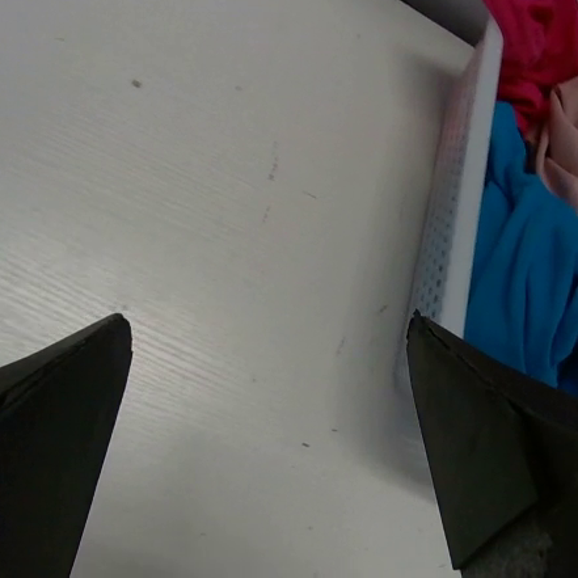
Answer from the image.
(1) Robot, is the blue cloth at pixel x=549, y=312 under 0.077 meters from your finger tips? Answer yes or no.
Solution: no
